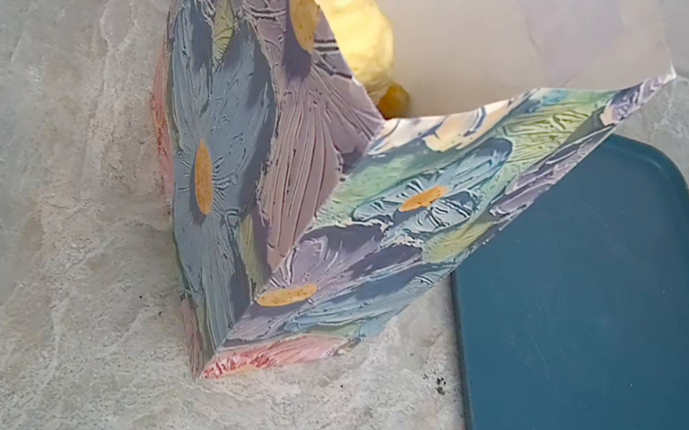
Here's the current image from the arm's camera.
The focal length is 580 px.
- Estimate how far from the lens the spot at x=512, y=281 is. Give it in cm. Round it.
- 50 cm
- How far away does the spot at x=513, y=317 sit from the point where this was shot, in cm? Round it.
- 49 cm
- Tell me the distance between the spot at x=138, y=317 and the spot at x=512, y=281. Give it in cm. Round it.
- 30 cm
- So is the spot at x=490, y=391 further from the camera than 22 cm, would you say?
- Yes
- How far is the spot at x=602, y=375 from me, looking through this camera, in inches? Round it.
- 20 in
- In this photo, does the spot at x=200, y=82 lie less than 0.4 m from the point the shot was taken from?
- Yes
